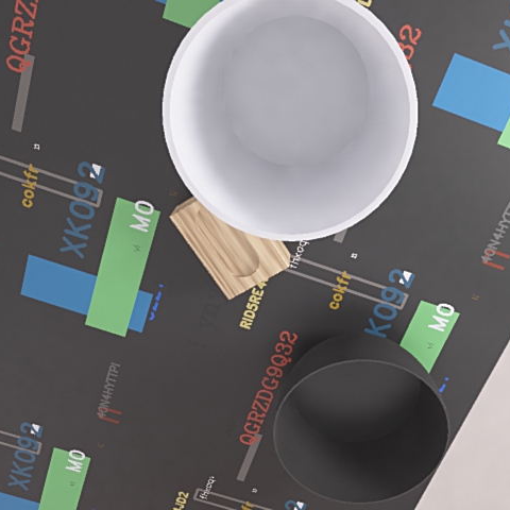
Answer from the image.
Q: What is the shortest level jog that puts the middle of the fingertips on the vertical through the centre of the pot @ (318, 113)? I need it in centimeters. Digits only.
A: 0.2
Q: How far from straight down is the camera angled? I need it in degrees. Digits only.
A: 23
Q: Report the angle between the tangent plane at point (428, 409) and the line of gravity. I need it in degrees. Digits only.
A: 17
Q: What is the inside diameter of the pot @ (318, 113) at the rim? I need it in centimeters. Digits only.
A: 14.6
